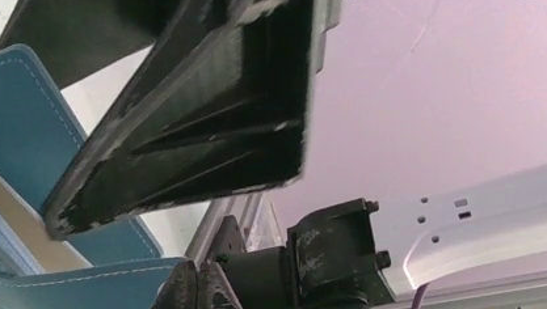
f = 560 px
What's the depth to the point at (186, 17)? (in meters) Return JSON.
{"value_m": 0.143}
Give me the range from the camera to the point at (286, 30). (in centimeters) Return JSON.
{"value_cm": 15.3}
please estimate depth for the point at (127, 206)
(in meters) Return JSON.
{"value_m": 0.166}
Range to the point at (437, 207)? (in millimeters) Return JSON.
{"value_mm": 436}
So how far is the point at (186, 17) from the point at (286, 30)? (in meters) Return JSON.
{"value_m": 0.027}
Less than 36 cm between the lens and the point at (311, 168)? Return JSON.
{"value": false}
